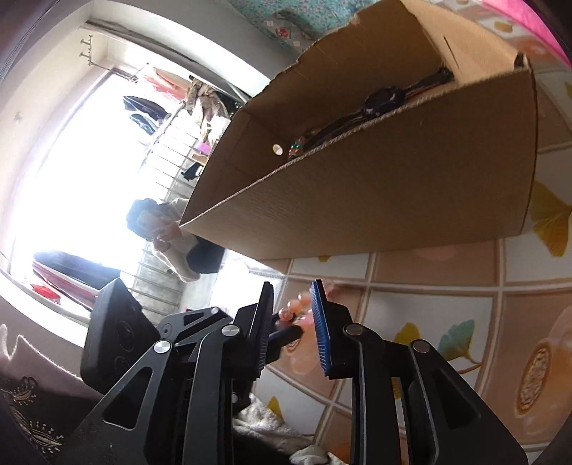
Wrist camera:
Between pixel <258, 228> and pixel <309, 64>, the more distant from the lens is pixel <309, 64>.
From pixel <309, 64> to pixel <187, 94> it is 2101 mm.
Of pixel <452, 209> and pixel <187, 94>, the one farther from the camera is pixel <187, 94>.
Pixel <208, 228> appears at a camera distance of 197 mm.
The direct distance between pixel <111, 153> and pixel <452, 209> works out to 2719 mm.
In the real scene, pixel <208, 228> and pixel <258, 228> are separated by 61 mm, point to point.
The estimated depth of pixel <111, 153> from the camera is 1660 mm.
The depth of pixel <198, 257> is 1027 mm.
